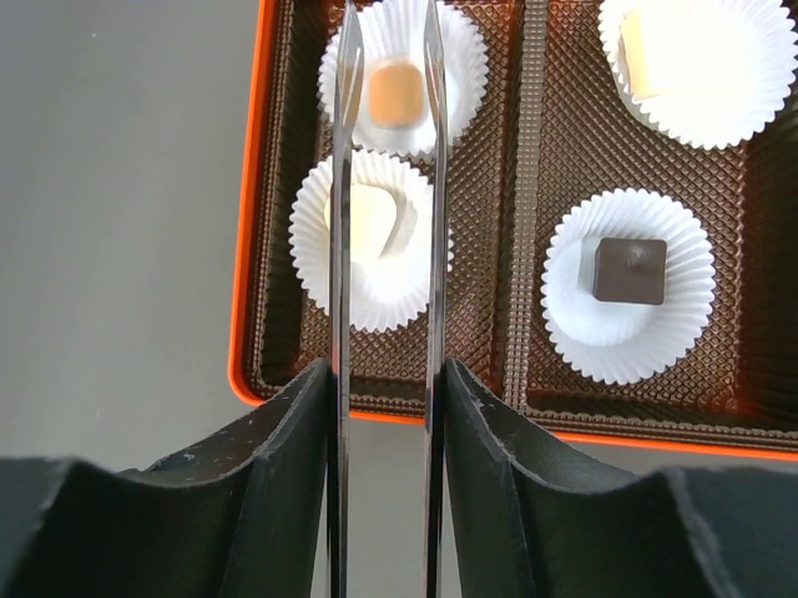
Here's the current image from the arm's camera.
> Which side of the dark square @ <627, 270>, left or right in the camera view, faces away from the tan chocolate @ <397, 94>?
right
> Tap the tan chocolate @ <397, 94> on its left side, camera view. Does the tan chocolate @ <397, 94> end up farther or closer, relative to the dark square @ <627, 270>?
closer
